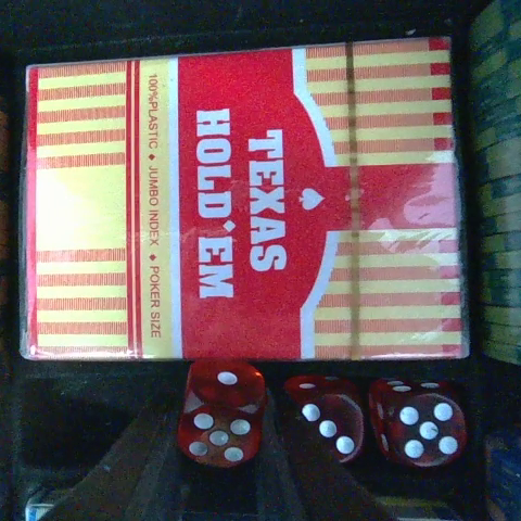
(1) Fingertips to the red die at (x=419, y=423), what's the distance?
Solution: The fingertips are 0.042 meters from the red die at (x=419, y=423).
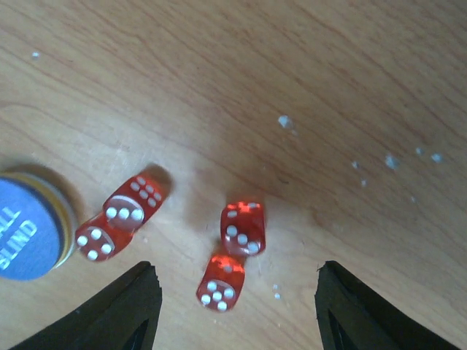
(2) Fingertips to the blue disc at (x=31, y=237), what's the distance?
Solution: The fingertips are 0.086 meters from the blue disc at (x=31, y=237).
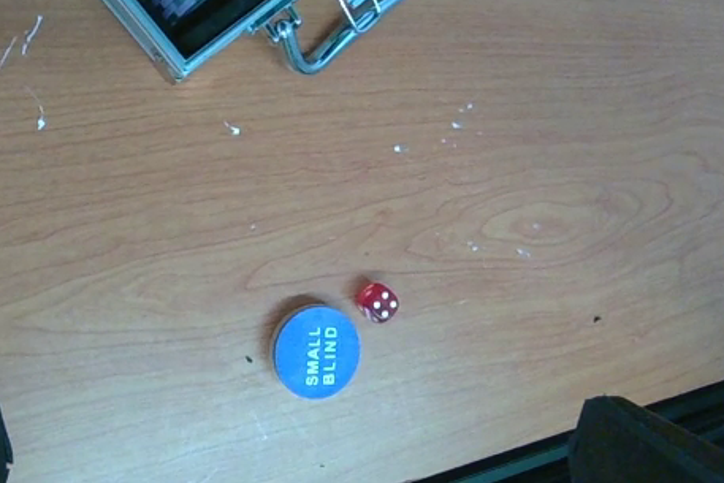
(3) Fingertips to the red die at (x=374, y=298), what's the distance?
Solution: The fingertips are 0.241 meters from the red die at (x=374, y=298).
